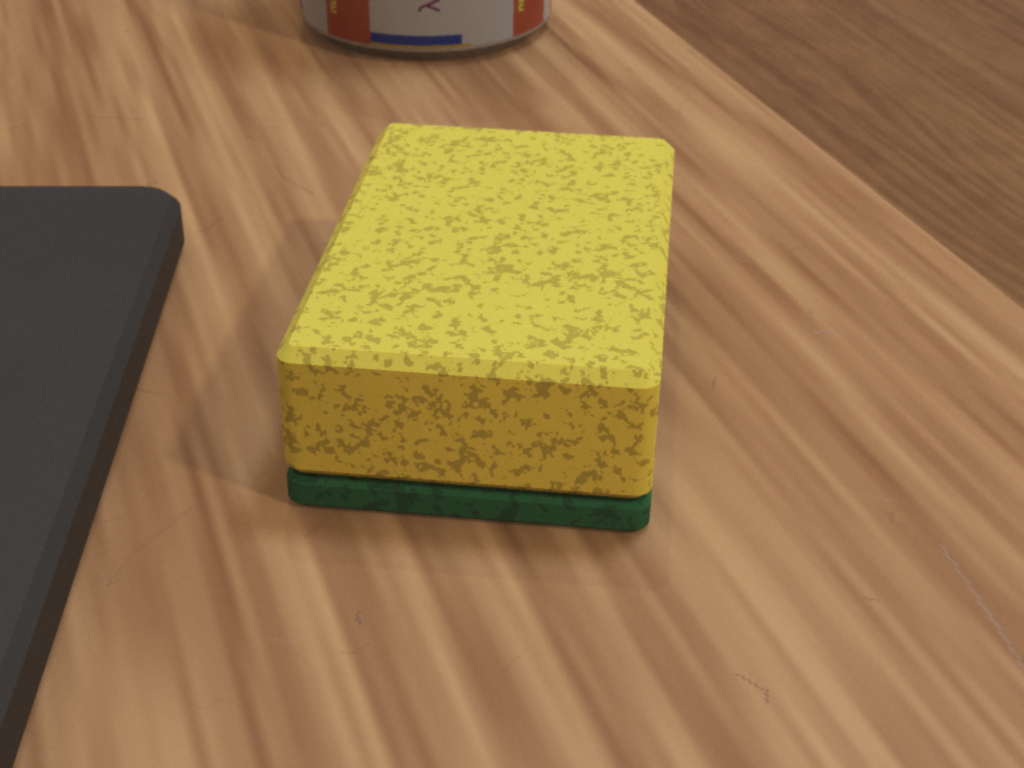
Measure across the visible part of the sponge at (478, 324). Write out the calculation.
Real span ~ 5.9 cm
Edge pixels: (295, 313), (662, 336)
Apparent span = sqrt((662 - 295)**2 + (336 - 313)**2) = 368 px
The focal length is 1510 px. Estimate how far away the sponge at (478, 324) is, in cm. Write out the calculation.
Depth = focal length * real span / apparent span = 1510 * 5.9 / 368 = 24.2 cm
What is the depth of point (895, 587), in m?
0.235
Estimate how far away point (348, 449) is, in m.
0.242
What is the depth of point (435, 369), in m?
0.233
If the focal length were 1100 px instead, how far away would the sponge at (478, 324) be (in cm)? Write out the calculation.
Depth = focal length * real span / apparent span = 1100 * 5.9 / 368 = 17.6 cm
